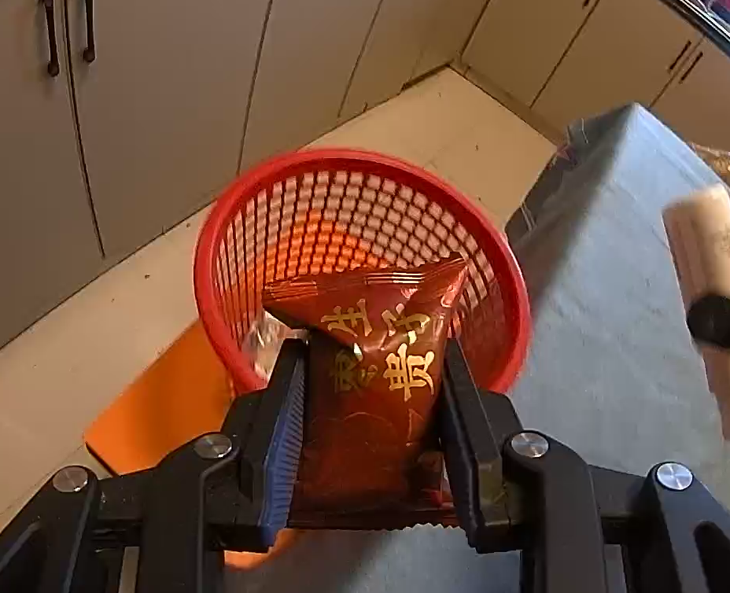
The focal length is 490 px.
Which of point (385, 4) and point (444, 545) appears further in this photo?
point (385, 4)

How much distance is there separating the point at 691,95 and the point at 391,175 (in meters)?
1.53

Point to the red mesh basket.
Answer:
(344, 208)

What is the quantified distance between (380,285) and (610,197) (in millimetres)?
384

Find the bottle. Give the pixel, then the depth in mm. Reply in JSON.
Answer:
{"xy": [713, 287], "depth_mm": 141}

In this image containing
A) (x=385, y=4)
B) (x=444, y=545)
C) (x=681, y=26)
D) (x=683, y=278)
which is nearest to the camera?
(x=683, y=278)

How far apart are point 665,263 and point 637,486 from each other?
0.41 meters

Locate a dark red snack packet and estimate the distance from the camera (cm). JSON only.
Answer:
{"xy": [379, 358], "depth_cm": 10.3}

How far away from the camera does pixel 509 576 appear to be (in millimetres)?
218

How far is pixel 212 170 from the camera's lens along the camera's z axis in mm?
1011

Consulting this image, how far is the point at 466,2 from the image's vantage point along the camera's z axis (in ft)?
4.53

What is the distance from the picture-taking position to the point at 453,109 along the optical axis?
5.356 ft

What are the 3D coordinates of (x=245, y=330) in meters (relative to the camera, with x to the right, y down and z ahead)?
(-0.089, 0.027, 0.357)

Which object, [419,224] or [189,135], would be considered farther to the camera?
[189,135]

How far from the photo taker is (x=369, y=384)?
0.336 feet

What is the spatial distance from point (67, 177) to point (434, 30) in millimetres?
1205

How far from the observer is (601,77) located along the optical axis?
1.44 m

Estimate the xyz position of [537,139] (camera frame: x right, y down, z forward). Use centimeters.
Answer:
(67.0, -59.1, 171.1)

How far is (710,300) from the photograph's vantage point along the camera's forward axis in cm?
13.6

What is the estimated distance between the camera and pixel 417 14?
1190 mm
